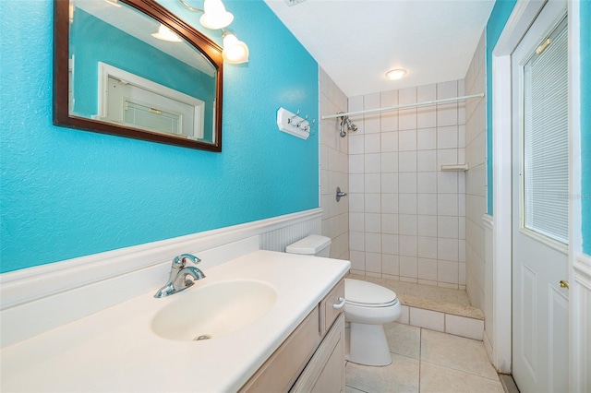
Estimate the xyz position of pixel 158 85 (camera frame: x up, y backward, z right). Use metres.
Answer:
(0.41, -0.86, -0.50)

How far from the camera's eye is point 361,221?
2.85m

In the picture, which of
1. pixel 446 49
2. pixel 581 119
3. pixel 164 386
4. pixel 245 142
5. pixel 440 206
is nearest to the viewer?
pixel 164 386

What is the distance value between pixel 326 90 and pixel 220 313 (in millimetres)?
2110

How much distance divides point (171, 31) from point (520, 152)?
179 centimetres

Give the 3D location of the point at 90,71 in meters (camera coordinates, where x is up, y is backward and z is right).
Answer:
(0.36, -0.68, -0.59)

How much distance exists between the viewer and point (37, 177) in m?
0.58

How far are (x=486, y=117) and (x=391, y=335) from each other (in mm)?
1749

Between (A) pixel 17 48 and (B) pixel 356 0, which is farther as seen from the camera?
(B) pixel 356 0

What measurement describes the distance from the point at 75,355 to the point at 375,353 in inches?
63.7

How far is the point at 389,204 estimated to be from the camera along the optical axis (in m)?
2.73

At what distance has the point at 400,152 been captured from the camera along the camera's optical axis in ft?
8.73

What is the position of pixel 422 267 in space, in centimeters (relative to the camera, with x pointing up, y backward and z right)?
(-78, -258, 139)

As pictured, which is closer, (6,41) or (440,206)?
(6,41)

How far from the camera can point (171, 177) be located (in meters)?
0.90

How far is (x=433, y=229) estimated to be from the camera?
8.34 ft

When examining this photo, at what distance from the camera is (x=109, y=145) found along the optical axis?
72cm

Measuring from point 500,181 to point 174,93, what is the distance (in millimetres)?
1767

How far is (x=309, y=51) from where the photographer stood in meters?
1.91

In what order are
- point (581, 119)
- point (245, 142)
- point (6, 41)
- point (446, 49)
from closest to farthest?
point (6, 41), point (581, 119), point (245, 142), point (446, 49)

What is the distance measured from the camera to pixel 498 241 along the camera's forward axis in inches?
55.2

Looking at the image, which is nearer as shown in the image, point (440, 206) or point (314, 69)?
point (314, 69)

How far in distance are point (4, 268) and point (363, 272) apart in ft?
9.34
